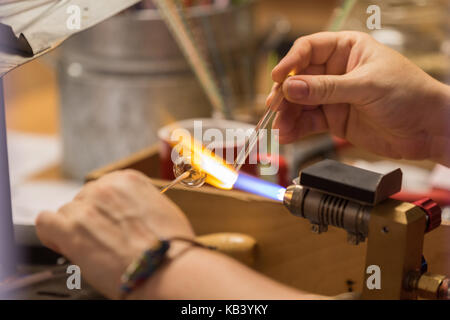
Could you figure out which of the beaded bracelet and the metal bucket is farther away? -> metal bucket
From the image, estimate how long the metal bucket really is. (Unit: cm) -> 27.5
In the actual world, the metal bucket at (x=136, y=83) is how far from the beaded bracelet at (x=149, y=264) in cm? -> 50.5
